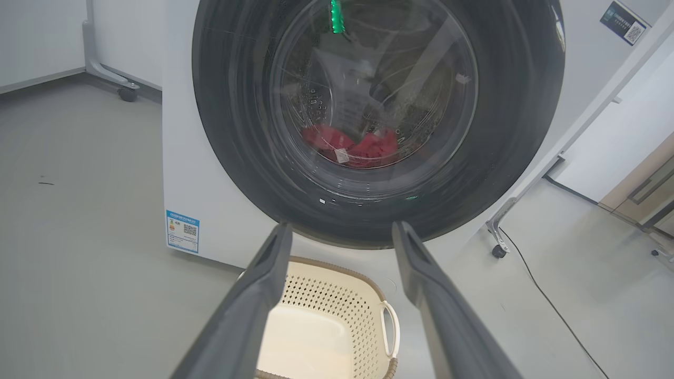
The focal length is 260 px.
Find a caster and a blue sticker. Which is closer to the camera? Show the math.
Caster: at (127, 92), depth ≈ 86.8 cm
Blue sticker: at (181, 224), depth ≈ 47.4 cm
Compare the depths: 47.4 < 86.8
Answer: blue sticker
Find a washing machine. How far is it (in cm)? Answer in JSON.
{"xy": [366, 113], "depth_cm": 42.7}
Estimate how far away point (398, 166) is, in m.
0.441
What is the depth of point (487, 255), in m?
1.052
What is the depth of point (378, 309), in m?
0.475
